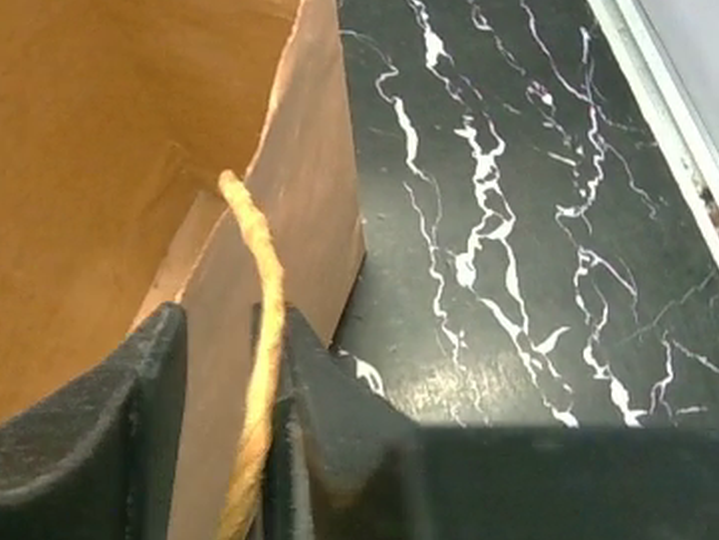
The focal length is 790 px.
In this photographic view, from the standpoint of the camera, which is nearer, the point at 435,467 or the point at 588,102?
the point at 435,467

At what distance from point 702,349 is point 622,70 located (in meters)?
0.19

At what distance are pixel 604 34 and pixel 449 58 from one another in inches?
4.09

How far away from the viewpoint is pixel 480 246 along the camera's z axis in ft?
1.63

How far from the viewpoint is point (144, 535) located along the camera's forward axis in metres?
0.09

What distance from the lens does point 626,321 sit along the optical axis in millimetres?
478

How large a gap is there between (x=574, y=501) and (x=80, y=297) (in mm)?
398

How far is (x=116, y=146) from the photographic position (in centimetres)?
37.9

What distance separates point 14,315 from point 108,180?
0.08 metres

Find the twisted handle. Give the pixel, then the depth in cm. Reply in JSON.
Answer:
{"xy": [269, 307], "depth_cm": 13.6}

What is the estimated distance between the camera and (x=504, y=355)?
0.47 metres

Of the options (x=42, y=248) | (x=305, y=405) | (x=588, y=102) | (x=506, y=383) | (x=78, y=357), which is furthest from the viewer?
(x=588, y=102)

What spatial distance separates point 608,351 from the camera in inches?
18.62

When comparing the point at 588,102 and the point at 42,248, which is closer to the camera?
the point at 42,248

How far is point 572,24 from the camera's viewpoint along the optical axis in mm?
544

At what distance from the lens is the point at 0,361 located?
1.155ft

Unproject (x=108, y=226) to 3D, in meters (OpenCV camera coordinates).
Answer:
(-0.134, -0.023, 0.404)

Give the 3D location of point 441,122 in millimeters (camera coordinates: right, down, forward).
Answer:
(53, -98, 526)
